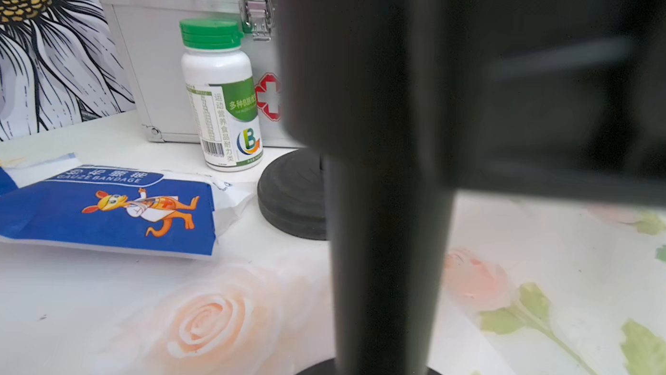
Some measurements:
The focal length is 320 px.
Which of the white bottle at (214, 62) or the blue gauze bandage packet at (58, 202) does not have the other one to its right, from the camera's view?
A) the blue gauze bandage packet B) the white bottle
Answer: B)
Suppose the blue gauze bandage packet at (58, 202) and the white bottle at (214, 62) trade spots. Would the blue gauze bandage packet at (58, 202) then be the one farther right in the image?
A) yes B) no
Answer: A)
